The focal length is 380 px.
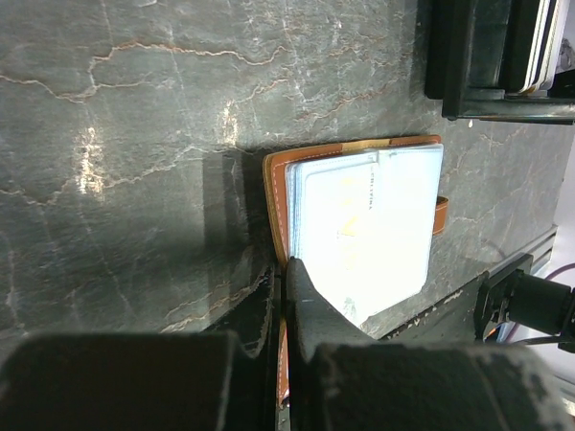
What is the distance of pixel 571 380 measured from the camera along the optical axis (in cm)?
66.5

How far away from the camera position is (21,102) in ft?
0.297

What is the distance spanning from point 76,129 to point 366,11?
5.43 inches

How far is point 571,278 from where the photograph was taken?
2.220 ft

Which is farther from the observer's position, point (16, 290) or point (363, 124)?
point (363, 124)

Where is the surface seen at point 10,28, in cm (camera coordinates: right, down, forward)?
(-6.3, -4.3, 8.6)

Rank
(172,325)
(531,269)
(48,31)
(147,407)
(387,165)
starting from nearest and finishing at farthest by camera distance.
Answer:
(147,407)
(48,31)
(172,325)
(387,165)
(531,269)

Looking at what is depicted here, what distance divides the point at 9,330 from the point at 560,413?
11.9 centimetres

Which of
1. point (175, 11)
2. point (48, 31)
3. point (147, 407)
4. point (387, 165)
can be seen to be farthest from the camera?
point (387, 165)

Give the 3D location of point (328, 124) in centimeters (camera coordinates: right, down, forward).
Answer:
(1.8, -4.2, 17.1)

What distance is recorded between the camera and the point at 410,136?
8.57 inches

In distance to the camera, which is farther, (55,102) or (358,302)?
(358,302)

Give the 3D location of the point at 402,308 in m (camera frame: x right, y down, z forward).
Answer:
(0.084, 0.069, 0.274)

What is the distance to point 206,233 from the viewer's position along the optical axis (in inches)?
5.39

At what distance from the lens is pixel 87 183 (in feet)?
0.344

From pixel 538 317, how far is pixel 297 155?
1.383 feet

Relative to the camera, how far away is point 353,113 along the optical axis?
182mm

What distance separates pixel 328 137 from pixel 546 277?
2.349 ft

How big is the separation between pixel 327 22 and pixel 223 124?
0.067 metres

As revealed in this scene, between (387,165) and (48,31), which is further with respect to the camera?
(387,165)

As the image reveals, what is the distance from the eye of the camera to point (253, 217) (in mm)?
151

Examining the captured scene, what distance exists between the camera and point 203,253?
138 millimetres

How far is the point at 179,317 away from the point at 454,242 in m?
0.262
